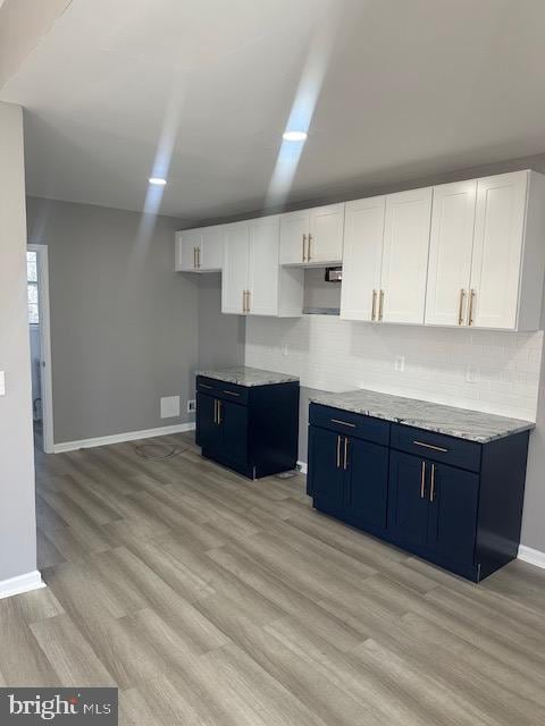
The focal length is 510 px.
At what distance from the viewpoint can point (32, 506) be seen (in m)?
2.79

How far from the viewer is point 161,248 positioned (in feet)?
19.1

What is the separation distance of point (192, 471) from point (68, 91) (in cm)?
339

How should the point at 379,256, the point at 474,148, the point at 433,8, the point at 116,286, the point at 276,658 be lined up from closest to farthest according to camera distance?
the point at 433,8
the point at 276,658
the point at 474,148
the point at 379,256
the point at 116,286

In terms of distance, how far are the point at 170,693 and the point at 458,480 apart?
1883 mm

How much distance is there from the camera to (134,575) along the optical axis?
9.98 ft

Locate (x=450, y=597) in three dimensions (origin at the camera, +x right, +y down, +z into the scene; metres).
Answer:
(1.01, 1.33, 2.92)

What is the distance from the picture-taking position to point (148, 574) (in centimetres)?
306

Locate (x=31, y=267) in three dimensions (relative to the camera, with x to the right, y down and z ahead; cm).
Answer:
(-311, -124, 662)

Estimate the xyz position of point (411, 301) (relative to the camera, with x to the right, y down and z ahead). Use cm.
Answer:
(95, -42, 350)

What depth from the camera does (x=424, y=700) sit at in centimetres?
215

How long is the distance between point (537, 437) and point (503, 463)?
13.8 inches

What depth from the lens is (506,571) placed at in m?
3.20

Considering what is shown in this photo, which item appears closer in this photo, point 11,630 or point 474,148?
point 11,630

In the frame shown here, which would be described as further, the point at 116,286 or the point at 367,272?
the point at 116,286

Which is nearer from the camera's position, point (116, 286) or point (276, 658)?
point (276, 658)

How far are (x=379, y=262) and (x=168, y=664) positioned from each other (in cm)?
279

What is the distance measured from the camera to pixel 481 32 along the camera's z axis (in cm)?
175

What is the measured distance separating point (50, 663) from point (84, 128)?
2.68 m

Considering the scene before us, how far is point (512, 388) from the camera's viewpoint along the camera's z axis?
10.9 ft

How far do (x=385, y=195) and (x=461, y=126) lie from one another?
974 millimetres

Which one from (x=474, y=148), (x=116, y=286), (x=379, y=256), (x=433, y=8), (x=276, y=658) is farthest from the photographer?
(x=116, y=286)

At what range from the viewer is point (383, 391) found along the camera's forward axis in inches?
163
